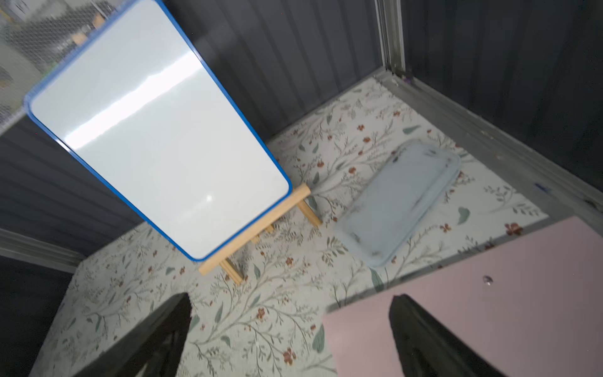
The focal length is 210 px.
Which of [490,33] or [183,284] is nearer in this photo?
[490,33]

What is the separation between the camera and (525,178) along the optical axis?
0.298m

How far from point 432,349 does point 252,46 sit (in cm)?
53.9

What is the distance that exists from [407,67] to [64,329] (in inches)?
43.24

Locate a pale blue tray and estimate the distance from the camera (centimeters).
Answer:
[401, 202], 30.8 centimeters

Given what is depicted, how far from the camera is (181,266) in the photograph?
19.30 inches

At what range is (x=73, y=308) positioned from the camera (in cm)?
59.2

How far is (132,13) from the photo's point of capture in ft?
0.771

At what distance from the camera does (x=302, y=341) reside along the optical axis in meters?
0.299

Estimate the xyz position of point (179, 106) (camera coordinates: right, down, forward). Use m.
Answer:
(-0.143, -0.093, 0.267)

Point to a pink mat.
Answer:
(490, 293)

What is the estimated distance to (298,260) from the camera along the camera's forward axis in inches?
14.46

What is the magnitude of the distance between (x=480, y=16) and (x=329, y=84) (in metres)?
0.314

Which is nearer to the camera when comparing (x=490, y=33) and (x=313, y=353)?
(x=313, y=353)

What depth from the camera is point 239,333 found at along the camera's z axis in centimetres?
34.7

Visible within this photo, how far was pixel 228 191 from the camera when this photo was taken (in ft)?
1.035

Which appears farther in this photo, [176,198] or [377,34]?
[377,34]

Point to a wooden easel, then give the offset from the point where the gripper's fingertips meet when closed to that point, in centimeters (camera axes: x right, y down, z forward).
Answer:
(256, 229), offset (-5.8, 1.5, 24.0)

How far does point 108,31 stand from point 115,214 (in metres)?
0.617

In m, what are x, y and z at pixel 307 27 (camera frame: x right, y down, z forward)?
(0.034, -0.330, 0.472)
